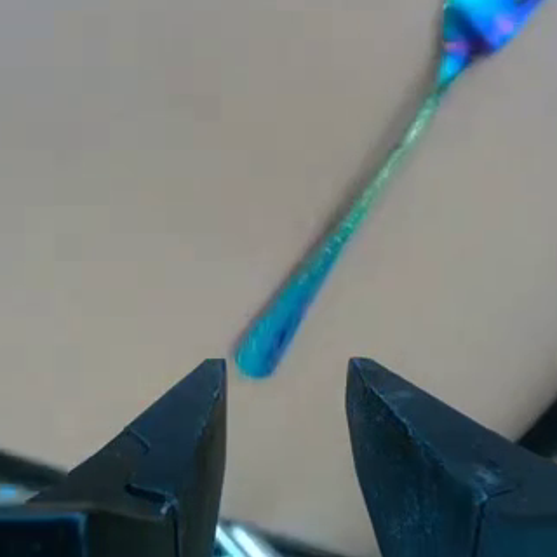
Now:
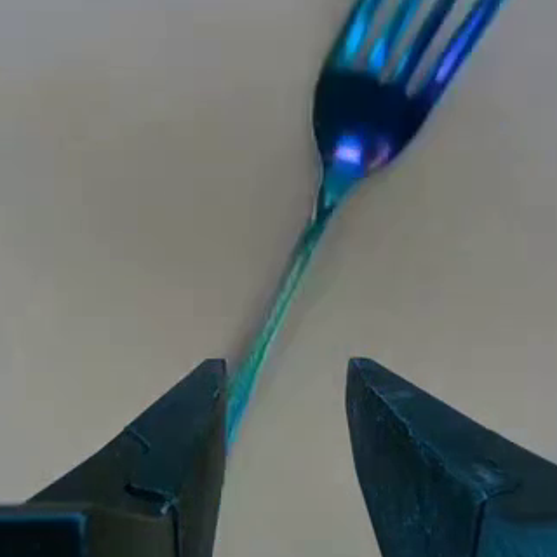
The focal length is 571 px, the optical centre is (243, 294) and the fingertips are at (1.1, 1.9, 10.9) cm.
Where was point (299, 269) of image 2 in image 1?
[403, 145]
